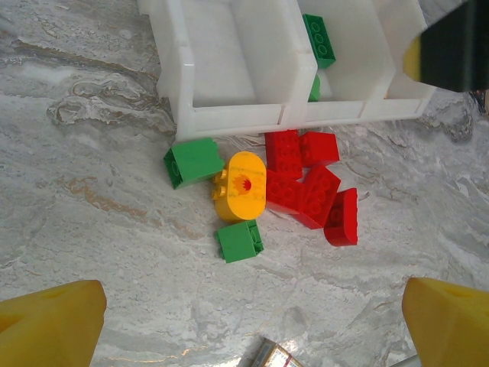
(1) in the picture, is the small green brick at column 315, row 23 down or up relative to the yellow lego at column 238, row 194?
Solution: up
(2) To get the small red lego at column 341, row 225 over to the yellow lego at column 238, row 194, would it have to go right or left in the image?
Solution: left
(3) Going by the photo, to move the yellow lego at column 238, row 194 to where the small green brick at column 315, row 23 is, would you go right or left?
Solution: right
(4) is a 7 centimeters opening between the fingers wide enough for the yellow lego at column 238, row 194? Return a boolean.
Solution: True
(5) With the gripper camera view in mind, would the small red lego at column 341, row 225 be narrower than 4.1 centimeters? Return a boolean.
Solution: True
